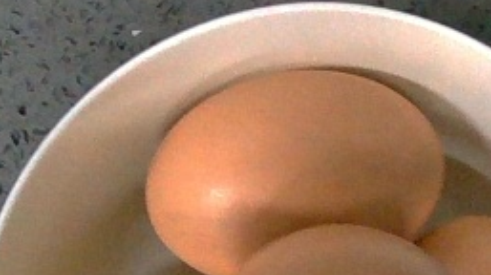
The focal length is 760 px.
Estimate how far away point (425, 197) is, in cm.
13.9
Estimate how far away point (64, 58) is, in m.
0.176
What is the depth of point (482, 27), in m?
0.181
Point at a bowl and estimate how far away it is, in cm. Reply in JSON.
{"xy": [75, 237], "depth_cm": 14.0}
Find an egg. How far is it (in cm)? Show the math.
Pixel: (287, 151)
Opposite edges: (145, 198), (436, 135)
Apparent size = √((436 - 145)² + (198 - 135)²) = 298 px
Physical size ≈ 5.6 cm
Distance from the camera = focal length × physical size / apparent size = 760 × 5.6 / 298 = 14.3 cm
